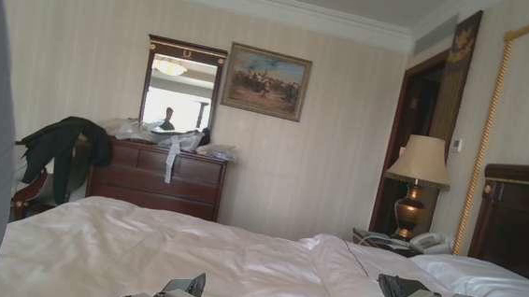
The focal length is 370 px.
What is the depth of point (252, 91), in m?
3.667
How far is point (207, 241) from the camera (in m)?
1.461
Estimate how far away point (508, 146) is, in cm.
204.8
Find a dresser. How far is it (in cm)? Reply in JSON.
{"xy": [133, 179], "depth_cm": 320.6}
